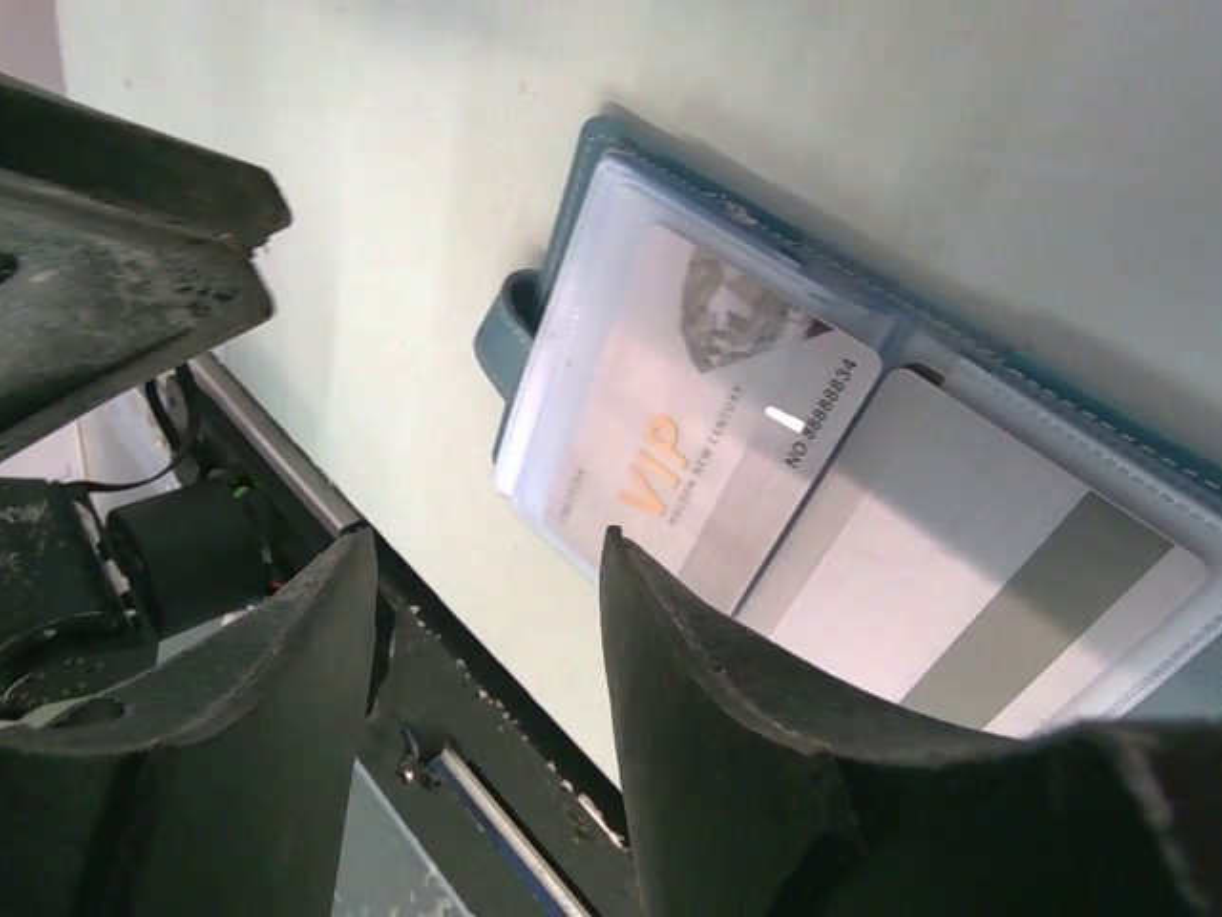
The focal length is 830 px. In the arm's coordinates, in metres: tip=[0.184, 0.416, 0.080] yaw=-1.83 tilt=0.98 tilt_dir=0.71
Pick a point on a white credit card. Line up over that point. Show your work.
White credit card: at (732, 383)
Spot straight below the gripper: (681, 473)
Error right in the picture ~ 0.009 m
Error up in the picture ~ 0.023 m
Picture right, in the arm's axes = (cos(yaw), sin(yaw)) = (cos(-1.83), sin(-1.83)) = (-0.256, -0.967)
Picture up, in the arm's axes = (-sin(yaw), cos(yaw)) = (0.967, -0.256)
Move = error right * picture right + error up * picture up = 0.009 * (-0.256, -0.967) + 0.023 * (0.967, -0.256) = (0.020, -0.015) m
Goal = tip + move = (0.184, 0.416) + (0.020, -0.015) = (0.204, 0.401) m
Distance to move = sqrt(0.020**2 + (-0.015)**2) = 0.025 m
Lined up already (within 0.02 m)? 0.025 >= 0.02, so no
